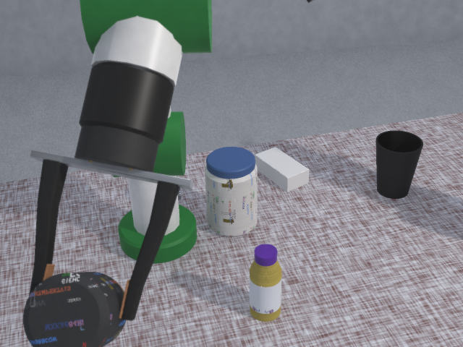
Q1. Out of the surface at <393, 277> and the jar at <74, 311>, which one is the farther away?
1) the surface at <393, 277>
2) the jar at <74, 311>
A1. 1

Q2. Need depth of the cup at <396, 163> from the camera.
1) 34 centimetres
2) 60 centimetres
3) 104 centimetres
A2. 3

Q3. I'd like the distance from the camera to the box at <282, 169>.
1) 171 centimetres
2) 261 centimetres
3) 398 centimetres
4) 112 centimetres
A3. 4

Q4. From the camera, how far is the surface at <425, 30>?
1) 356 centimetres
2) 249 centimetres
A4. 1

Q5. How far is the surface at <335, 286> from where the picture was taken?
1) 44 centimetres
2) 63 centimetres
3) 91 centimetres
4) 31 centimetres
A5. 3

